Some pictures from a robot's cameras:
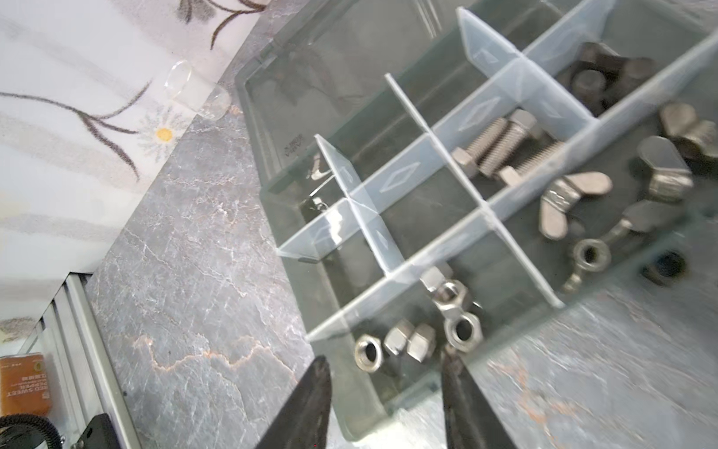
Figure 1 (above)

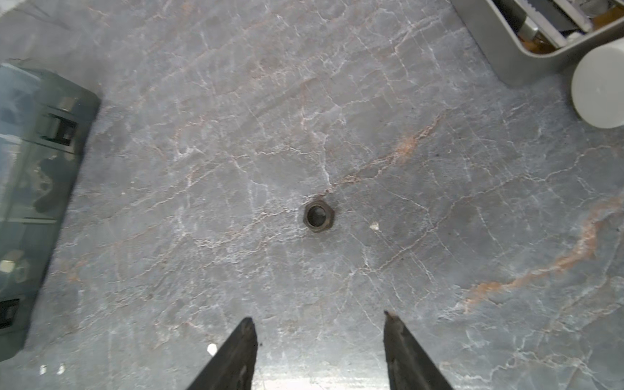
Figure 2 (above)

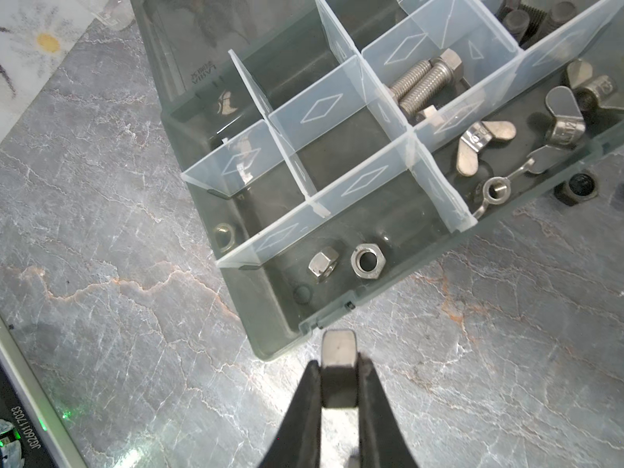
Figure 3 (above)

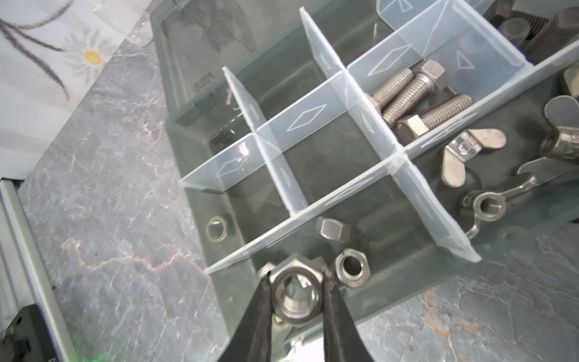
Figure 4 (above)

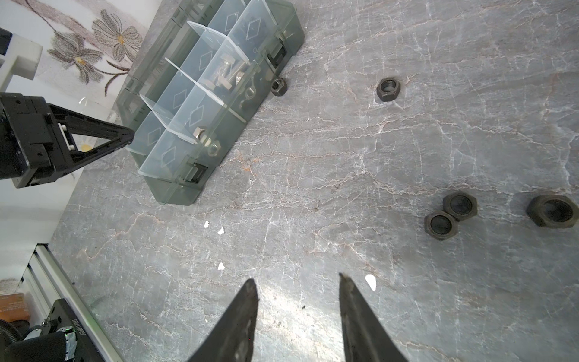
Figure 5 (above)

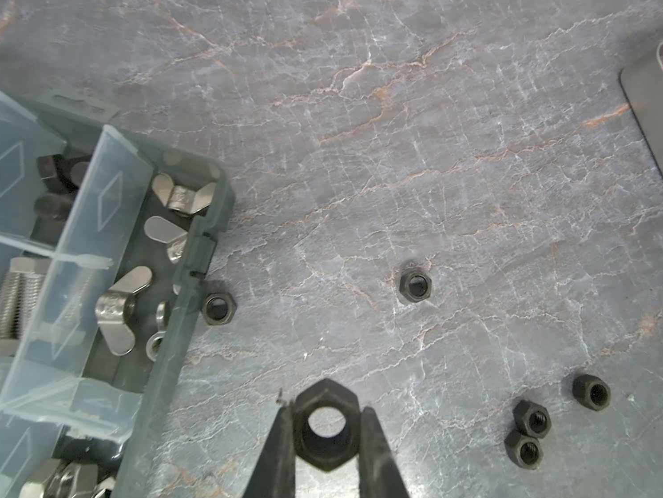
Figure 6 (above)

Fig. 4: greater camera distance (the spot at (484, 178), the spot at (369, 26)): the spot at (369, 26)
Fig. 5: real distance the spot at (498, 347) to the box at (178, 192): 13.4 in
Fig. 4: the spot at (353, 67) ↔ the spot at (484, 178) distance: 4.7 in
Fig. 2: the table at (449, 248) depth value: 6.2 in
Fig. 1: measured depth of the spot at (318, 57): 13.6 in
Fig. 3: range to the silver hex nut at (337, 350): 3.8 in
